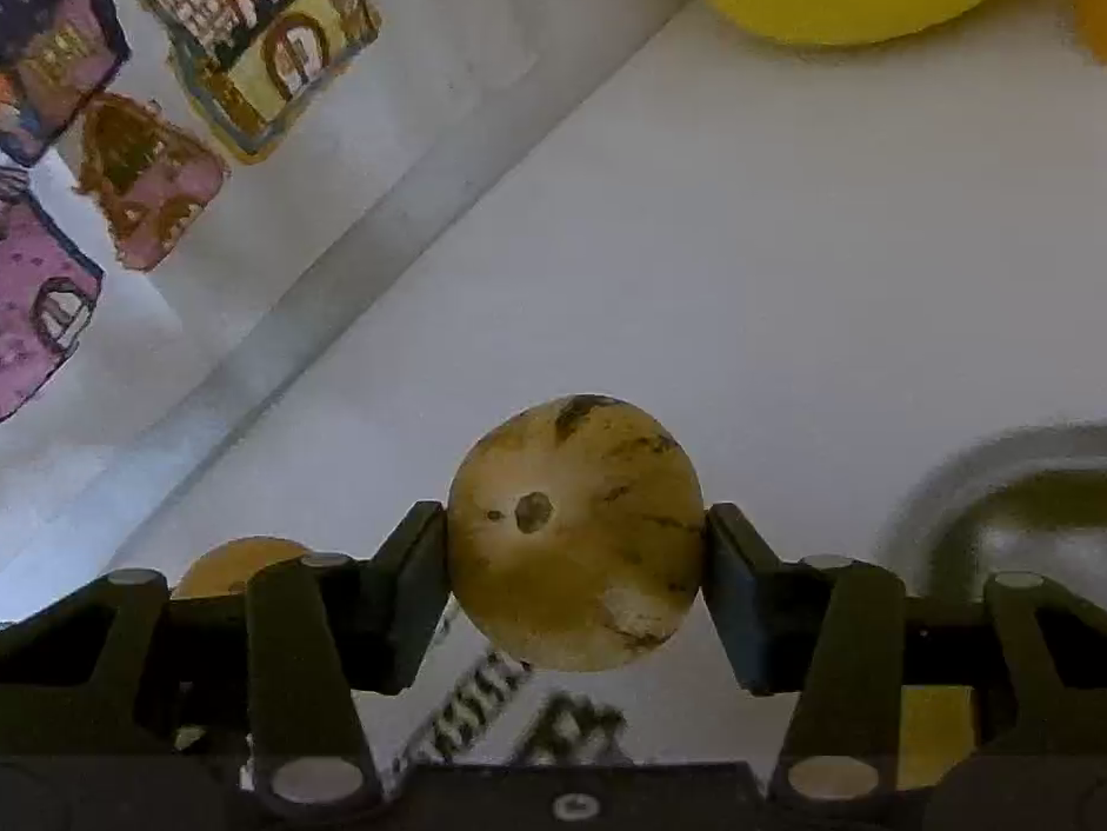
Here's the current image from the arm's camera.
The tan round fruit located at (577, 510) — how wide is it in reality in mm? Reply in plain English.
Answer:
Around 39 mm across.
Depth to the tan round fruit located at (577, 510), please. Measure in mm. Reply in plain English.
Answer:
Close to 127 mm.
